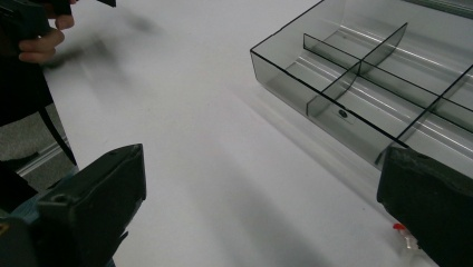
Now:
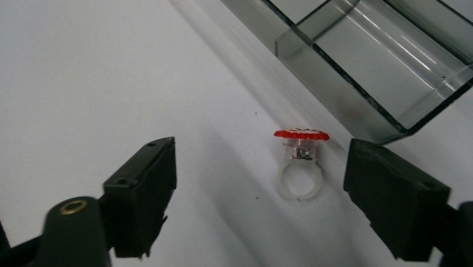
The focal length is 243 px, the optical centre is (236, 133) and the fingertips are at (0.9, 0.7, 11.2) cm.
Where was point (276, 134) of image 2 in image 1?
[397, 226]
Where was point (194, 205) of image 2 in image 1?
out of view
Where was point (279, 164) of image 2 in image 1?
[401, 256]
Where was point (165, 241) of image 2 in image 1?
out of view
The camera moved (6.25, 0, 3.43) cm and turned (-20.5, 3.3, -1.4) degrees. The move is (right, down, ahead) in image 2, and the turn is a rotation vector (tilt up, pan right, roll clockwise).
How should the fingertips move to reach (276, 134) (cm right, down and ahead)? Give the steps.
Same point in image 1: (397, 226)
Lens distortion: small
With the camera's turn undone = (397, 226) rotated by (20.5, -3.3, 1.4) degrees = (367, 137)
Parallax in x = 367 - 276 = 91 px
Pixels from centre = 367 - 236 = 131 px
Depth = (focal length × move right - pixels from centre × move ahead) / parallax = (243 × 6.25 - 131 × 3.43) / 91 = (1518.75 - 449.33) / 91 = 1069.42 / 91 = 11.8 cm
Right of the camera = (x - centre x) × depth / focal length = (276 - 236) × 11.8 / 243 = 1.9 cm
Down from the camera = (y - centre y) × depth / focal length = (134 - 133) × 11.8 / 243 = 0.0 cm
From the fingertips = (right, down, depth) - fingertips = (1.9, 0.0, 11.8) - (0.9, 0.7, 11.2) = (1.0, -0.7, 0.6) cm
Is that point where the fingertips would close? maybe
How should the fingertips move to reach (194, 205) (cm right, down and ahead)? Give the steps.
Same point in image 1: out of view, so can't triangulate
Estimated depth ≈ 12.1 cm
Right of the camera = (x - centre x) × depth / focal length = (194 - 236) × 12.1 / 243 = -2.1 cm
Down from the camera = (y - centre y) × depth / focal length = (205 - 133) × 12.1 / 243 = 3.6 cm
From the fingertips = (right, down, depth) - fingertips = (-2.1, 3.6, 12.1) - (0.9, 0.7, 11.2) = (-3.0, 2.9, 0.9) cm
Is that point where the fingertips would close? no
